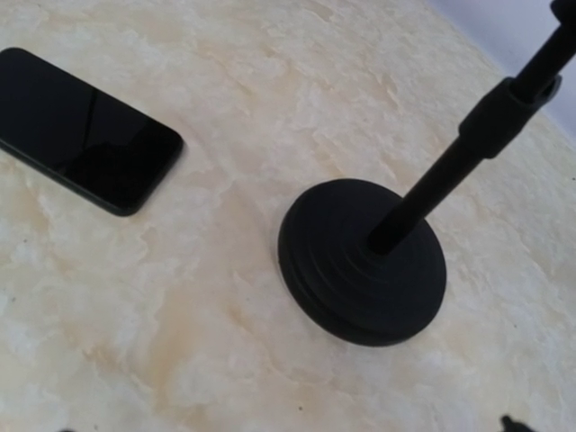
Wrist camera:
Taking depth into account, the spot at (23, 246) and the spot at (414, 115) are 32.3 cm apart.
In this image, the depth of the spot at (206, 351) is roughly 22.6 cm.
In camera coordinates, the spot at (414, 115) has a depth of 39.4 cm.
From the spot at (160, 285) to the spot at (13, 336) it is 7.8 cm.
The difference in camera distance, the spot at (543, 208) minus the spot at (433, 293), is 11.7 cm.
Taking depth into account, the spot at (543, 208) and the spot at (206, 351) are 33.0 cm apart.
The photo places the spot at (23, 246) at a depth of 22.3 cm.
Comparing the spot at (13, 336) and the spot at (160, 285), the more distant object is the spot at (160, 285).
